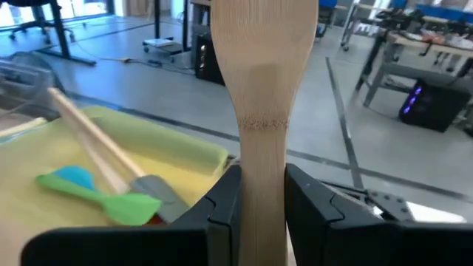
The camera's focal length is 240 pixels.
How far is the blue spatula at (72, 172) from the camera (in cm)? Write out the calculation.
Actual size ~ 5.3 cm
Opposite edges: (60, 168), (94, 181)
Size in pixels = sqrt((94 - 60)**2 + (181 - 168)**2) = 36 px
Depth = focal length * actual size / size in pixels = 240 * 5.3 / 36 = 35.3 cm
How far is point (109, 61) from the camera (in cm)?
289.4
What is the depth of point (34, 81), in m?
0.42
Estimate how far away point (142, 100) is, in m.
2.26
